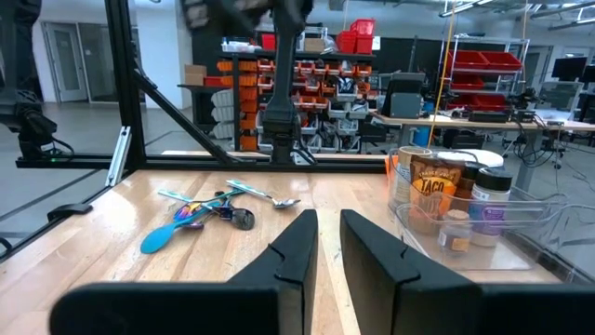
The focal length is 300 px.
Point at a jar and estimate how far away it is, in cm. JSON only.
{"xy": [495, 180], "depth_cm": 42.0}
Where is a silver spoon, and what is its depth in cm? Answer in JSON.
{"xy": [280, 205], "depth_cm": 55.2}
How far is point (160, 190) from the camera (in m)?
0.618
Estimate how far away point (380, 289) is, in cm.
6.8
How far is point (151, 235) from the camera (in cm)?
43.3
